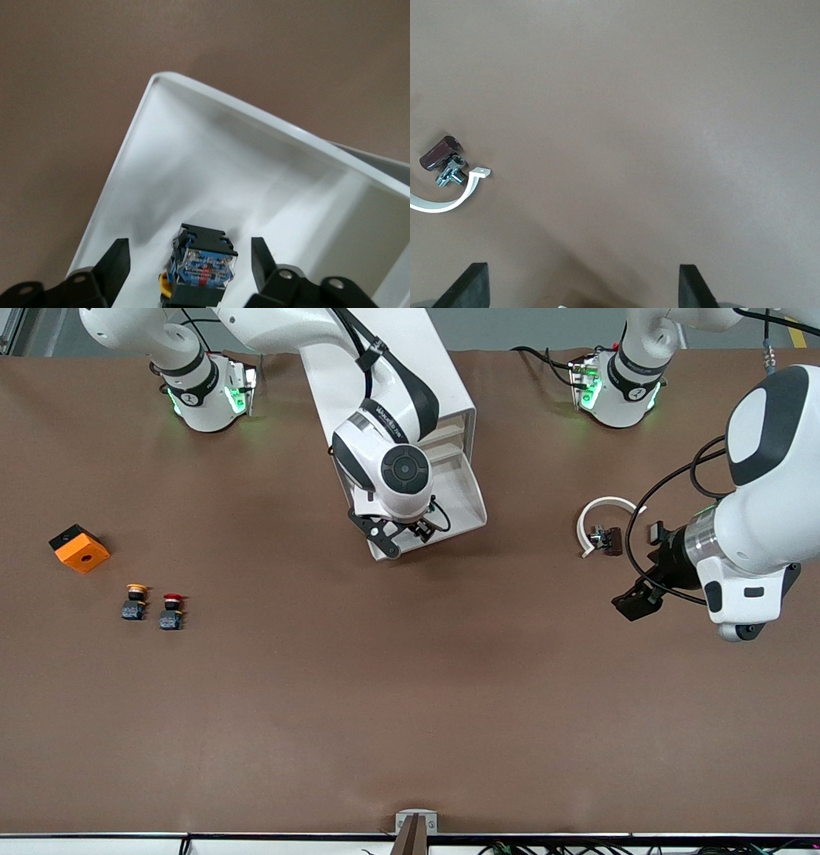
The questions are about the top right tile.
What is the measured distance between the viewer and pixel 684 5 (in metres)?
0.460

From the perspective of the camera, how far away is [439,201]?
1.795 feet

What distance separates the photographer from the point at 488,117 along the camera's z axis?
50.5cm

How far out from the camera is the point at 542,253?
0.578 metres

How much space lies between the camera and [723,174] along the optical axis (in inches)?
21.07

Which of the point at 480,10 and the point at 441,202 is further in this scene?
the point at 441,202

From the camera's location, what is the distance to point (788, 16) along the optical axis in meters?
0.465

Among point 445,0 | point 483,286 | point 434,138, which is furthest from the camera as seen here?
point 434,138

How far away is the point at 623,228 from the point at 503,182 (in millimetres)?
220

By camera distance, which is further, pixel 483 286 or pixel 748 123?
pixel 748 123

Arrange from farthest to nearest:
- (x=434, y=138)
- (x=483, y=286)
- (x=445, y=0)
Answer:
(x=434, y=138)
(x=445, y=0)
(x=483, y=286)

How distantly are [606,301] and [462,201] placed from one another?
1.063 ft

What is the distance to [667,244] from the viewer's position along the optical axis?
57.4 centimetres

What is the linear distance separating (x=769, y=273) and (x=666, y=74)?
1.343 ft

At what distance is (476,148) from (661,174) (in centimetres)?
30.6

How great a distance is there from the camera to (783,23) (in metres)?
0.468

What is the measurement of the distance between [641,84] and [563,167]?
18.2cm

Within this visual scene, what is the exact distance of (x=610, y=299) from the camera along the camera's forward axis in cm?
61.0

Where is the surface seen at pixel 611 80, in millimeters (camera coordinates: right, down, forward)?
(-5, -111, 490)

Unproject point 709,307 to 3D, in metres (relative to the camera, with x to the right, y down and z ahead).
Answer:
(0.034, 0.055, 0.115)

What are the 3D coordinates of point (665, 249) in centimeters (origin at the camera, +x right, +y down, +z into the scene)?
(9.1, 17.2, 57.8)

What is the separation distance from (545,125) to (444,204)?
22.5cm

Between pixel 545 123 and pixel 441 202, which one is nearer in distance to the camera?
pixel 545 123
